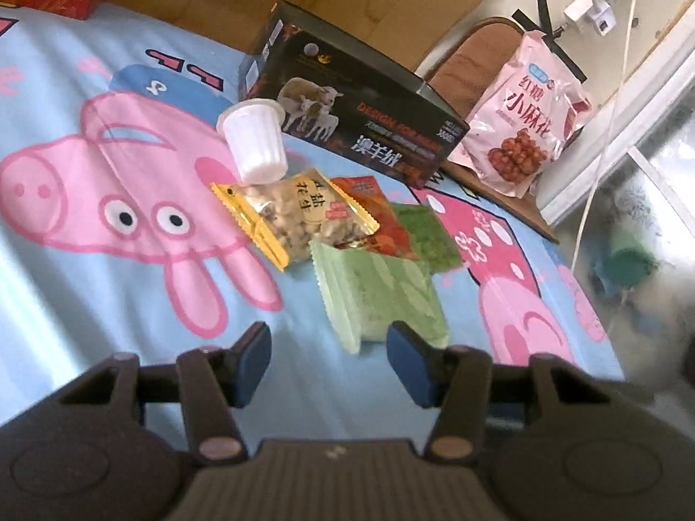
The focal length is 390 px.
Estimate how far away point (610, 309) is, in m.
0.620
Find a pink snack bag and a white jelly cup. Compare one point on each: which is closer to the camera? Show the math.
Pink snack bag: pixel (521, 126), depth ≈ 49.2 cm
White jelly cup: pixel (255, 142), depth ≈ 22.5 cm
Depths: 22.5 < 49.2
Answer: white jelly cup
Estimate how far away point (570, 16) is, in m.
0.446
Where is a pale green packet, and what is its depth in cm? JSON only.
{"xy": [379, 299], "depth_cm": 20.2}
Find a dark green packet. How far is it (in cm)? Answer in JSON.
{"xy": [426, 231], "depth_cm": 31.1}
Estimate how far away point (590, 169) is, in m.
0.679
